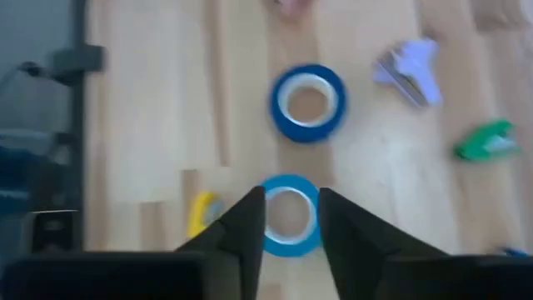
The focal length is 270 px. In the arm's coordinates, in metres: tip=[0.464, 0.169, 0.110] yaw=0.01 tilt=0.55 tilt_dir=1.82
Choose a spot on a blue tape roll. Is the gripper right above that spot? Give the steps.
Blue tape roll: at (291, 213)
Where the gripper would land: (300, 197)
Error right in the image ~ -0.008 m
Error up in the image ~ -0.013 m
Image right, in the arm's axes = (cos(yaw), sin(yaw)) = (cos(0.01), sin(0.01)) = (1.000, 0.010)
Image up, in the arm's axes = (-sin(yaw), cos(yaw)) = (-0.010, 1.000)
Move = error right * image right + error up * image up = -0.008 * (1.000, 0.010) + (-0.013) * (-0.010, 1.000) = (-0.008, -0.013) m
Target = tip + move = (0.464, 0.169) + (-0.008, -0.013) = (0.456, 0.156) m
Length of the move = sqrt((-0.008)**2 + (-0.013)**2) = 0.015 m
Lined up (within 0.02 m)? 0.015 < 0.02, so yes
